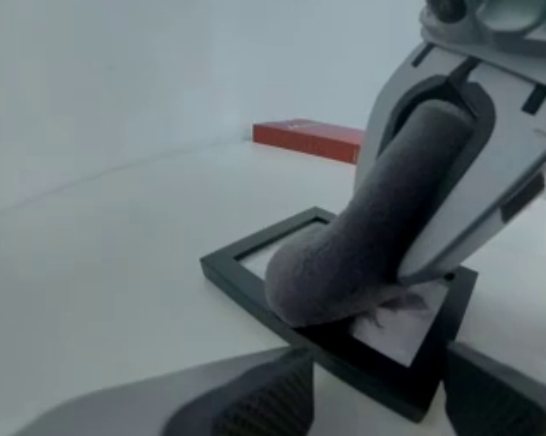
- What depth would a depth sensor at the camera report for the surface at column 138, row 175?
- Measured from the camera, the surface at column 138, row 175 is 36.5cm away.
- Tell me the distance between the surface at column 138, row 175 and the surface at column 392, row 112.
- As the crow flies, the surface at column 138, row 175 to the surface at column 392, row 112 is 34.3cm.
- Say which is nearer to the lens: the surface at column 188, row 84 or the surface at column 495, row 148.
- In the depth comparison of the surface at column 188, row 84 and the surface at column 495, row 148, the closer one is the surface at column 495, row 148.
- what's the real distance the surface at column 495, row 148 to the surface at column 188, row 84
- The distance from the surface at column 495, row 148 to the surface at column 188, row 84 is 46.6cm.
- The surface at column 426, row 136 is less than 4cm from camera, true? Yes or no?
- No
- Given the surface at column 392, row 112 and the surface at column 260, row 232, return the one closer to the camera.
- Looking at the surface at column 392, row 112 and the surface at column 260, row 232, what sits nearer the lens is the surface at column 392, row 112.
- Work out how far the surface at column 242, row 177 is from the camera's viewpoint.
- The depth of the surface at column 242, row 177 is 34.8cm.
